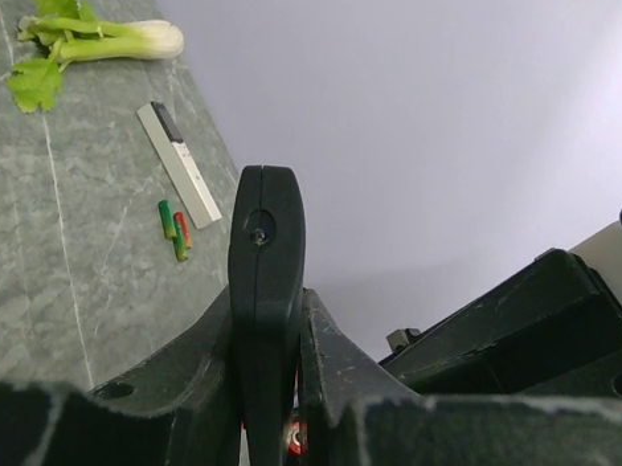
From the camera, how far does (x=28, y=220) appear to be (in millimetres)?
356

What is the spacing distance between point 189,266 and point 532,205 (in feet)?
1.667

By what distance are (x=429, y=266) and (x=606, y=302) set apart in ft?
2.038

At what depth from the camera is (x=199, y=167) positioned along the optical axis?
0.676 metres

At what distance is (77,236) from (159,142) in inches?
8.23

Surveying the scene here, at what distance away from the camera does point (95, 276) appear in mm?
396

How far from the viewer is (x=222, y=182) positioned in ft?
2.395

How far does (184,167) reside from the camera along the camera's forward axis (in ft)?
1.895

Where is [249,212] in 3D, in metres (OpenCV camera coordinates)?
(-0.011, -0.004, 0.095)

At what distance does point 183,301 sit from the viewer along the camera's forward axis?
493 mm

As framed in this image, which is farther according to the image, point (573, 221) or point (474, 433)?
point (573, 221)

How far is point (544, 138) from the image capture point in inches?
29.47

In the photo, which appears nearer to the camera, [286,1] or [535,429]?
[535,429]

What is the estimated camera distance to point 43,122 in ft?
1.376

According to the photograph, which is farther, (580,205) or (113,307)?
(580,205)

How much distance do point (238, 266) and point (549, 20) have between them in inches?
31.00

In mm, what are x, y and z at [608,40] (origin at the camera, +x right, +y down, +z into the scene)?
(408, -265, 718)
